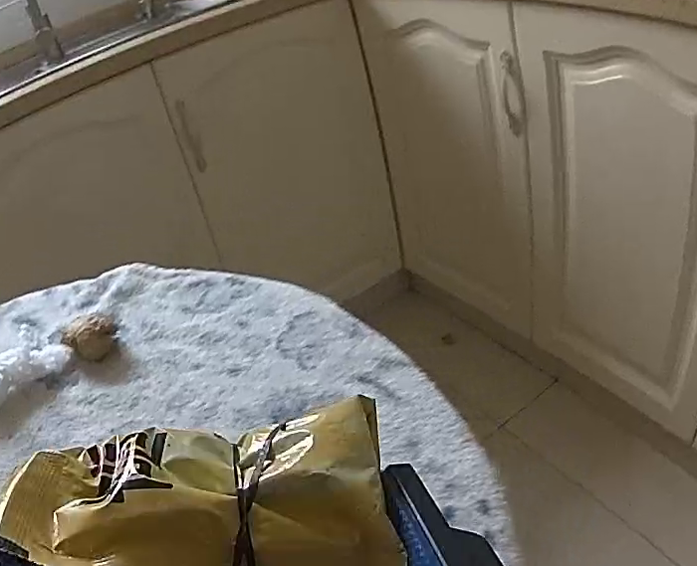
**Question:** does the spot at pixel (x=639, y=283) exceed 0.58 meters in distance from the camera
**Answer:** yes

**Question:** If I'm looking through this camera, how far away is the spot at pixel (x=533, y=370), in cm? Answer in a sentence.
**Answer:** Looking through the camera, the spot at pixel (x=533, y=370) is about 124.9 centimeters away.

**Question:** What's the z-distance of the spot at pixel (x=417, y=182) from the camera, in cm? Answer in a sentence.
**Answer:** The camera sees the spot at pixel (x=417, y=182) at a depth of 127.4 centimeters.

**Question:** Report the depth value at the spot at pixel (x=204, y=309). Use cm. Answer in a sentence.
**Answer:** The distance between the lens and the spot at pixel (x=204, y=309) is 39.8 centimeters.

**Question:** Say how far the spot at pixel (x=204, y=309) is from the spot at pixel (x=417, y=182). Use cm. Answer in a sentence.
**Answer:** The actual distance between the spot at pixel (x=204, y=309) and the spot at pixel (x=417, y=182) is close to 93.7 centimeters.

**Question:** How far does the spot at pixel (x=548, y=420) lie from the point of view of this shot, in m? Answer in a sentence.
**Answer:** The distance between the lens and the spot at pixel (x=548, y=420) is 1.138 meters.

